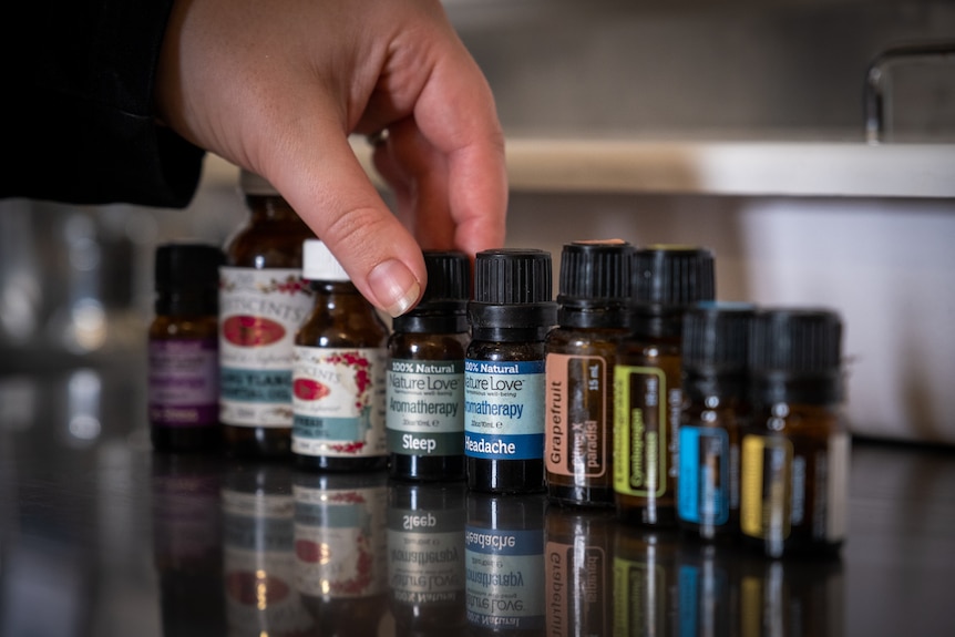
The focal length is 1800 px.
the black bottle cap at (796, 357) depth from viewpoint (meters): 0.443
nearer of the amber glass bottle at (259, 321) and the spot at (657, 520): spot at (657, 520)
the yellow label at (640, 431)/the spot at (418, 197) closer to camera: yellow label at (640, 431)
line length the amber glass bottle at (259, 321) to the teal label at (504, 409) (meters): 0.110
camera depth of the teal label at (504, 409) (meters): 0.506
